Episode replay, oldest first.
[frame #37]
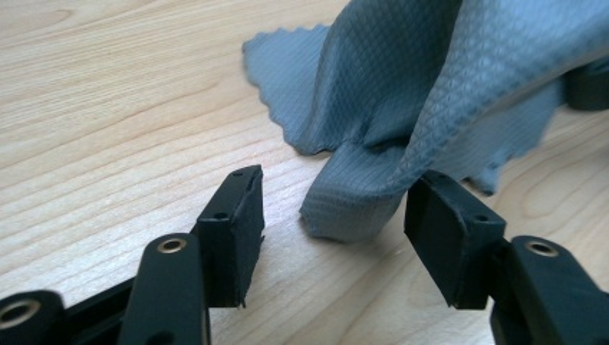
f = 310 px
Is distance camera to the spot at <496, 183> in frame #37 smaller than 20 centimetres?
Yes
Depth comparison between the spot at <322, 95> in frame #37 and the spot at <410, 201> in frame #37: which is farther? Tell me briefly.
It's the spot at <322, 95> in frame #37.
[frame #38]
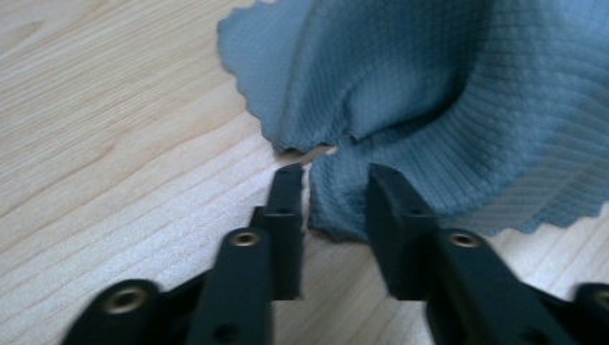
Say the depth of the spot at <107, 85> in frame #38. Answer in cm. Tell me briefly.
Depth: 13.9 centimetres.
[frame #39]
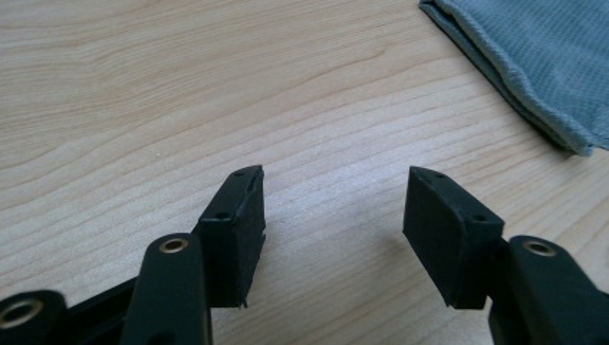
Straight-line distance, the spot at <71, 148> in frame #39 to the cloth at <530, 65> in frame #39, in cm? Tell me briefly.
Straight line: 21.6 centimetres.
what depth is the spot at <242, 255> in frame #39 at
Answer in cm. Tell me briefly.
The depth is 7.3 centimetres.
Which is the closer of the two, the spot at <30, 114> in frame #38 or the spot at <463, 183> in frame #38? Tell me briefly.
It's the spot at <463, 183> in frame #38.
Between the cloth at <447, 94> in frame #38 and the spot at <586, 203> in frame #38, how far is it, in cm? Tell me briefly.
That's roughly 5.0 centimetres.
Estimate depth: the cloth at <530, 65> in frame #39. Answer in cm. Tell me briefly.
15.6 centimetres.
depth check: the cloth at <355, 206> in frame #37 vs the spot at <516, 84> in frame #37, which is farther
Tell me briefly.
The cloth at <355, 206> in frame #37 is further.
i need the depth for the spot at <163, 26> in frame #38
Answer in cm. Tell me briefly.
15.7 centimetres from the camera.
